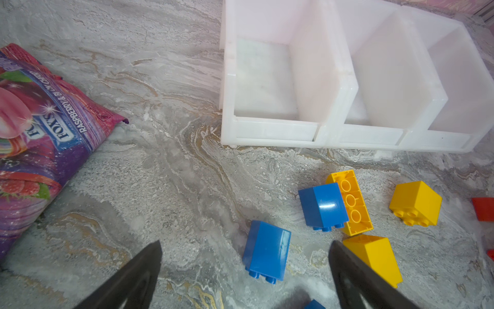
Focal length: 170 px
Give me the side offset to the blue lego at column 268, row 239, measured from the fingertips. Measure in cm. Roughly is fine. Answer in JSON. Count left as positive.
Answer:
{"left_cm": -2}
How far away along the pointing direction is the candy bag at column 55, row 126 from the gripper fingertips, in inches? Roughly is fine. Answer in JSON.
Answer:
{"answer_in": 3}
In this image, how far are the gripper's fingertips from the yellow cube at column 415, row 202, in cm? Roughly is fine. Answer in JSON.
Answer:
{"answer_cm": 23}
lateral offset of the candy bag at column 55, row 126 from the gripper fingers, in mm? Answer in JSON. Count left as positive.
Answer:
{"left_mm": 162}
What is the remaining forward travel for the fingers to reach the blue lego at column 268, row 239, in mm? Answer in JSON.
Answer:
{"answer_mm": 45}
